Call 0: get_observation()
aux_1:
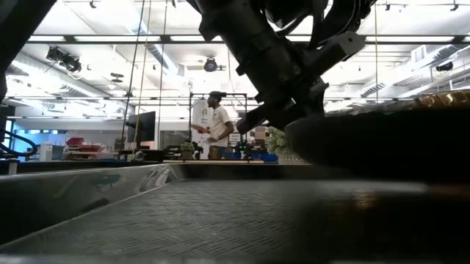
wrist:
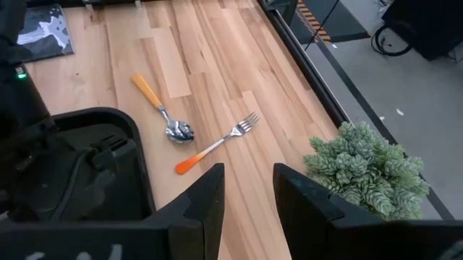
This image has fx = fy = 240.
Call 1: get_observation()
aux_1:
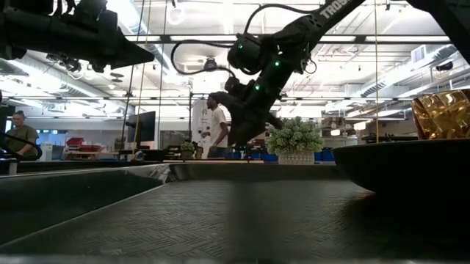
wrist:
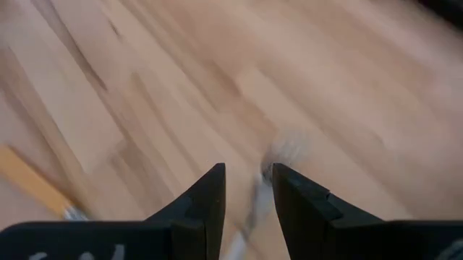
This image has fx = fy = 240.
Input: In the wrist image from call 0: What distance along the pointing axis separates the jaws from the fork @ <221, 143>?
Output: 0.281 m
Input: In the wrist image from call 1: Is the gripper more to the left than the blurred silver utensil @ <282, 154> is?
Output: yep
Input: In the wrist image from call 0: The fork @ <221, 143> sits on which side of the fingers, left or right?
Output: left
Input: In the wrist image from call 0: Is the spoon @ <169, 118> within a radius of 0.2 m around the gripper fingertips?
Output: nope
